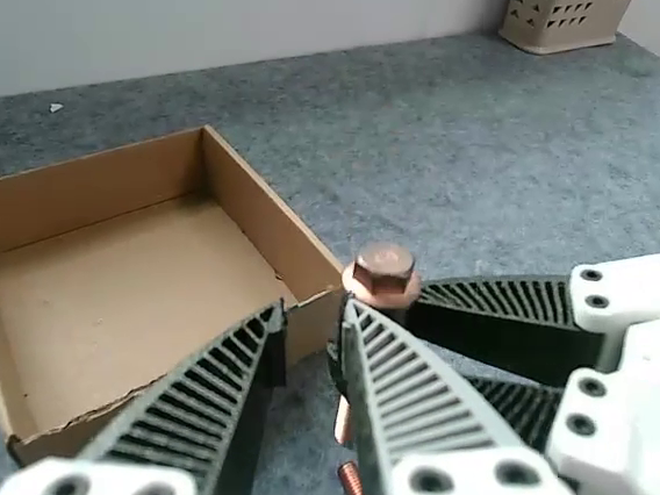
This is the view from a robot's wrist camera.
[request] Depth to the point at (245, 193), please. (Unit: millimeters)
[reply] Maybe 311 mm.
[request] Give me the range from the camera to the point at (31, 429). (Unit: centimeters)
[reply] The point at (31, 429) sits about 21.7 cm away.
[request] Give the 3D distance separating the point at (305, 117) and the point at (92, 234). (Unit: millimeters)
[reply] Estimated: 205 mm.
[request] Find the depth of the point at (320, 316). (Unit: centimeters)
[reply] The camera is 25.2 cm from the point at (320, 316).
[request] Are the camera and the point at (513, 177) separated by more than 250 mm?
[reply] yep
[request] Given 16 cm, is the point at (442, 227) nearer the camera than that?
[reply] nope
